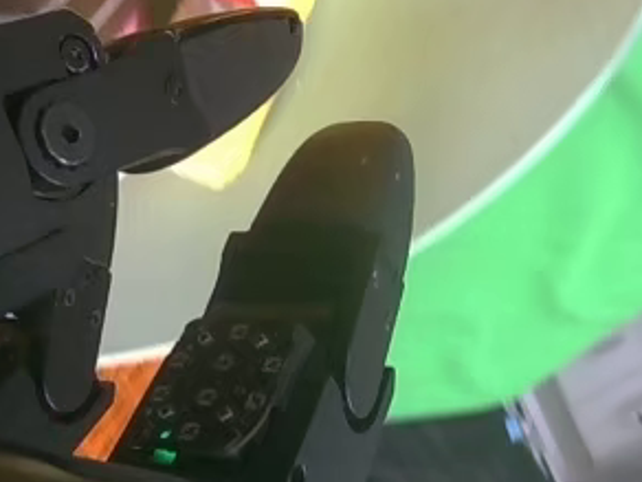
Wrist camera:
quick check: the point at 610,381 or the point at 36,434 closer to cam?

The point at 36,434.

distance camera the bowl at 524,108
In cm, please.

21.0 cm.

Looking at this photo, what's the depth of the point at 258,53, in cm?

11.1 cm.

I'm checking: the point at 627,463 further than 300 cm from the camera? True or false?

False.

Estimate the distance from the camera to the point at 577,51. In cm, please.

19.8 cm.

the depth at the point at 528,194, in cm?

44.9 cm.

